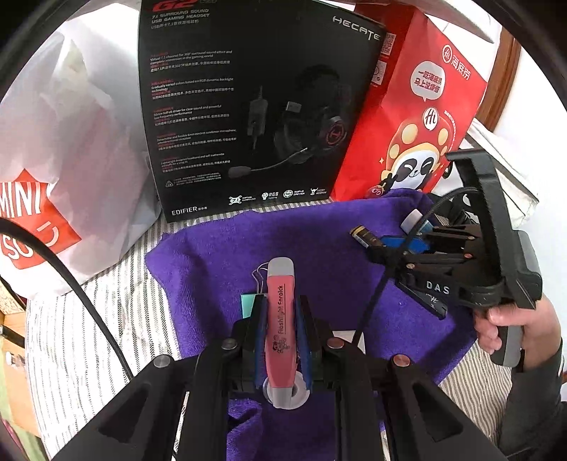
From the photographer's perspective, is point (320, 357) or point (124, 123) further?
point (124, 123)

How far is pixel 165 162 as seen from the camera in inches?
6.44

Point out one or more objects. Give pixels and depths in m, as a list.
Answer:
- red bag (417, 116): 0.185 m
- black headset box (248, 106): 0.151 m
- pink flashlight (281, 311): 0.114 m
- purple towel (213, 255): 0.185 m

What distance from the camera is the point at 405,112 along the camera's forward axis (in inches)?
7.00

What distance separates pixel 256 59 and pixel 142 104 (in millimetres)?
92

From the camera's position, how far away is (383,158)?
225mm

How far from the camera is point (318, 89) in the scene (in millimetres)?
154

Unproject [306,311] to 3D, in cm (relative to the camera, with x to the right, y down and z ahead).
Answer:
(1.4, 3.3, 10.4)

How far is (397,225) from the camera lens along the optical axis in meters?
0.27

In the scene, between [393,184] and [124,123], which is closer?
[124,123]

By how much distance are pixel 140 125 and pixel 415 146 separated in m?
0.31

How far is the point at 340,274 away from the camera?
211 mm

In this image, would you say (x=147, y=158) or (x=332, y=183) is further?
(x=332, y=183)

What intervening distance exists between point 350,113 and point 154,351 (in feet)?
0.95

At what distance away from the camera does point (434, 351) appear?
0.17 metres

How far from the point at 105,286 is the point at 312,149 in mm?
259

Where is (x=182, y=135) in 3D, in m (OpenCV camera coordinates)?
(-0.080, -0.091, 0.150)

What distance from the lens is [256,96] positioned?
146 millimetres
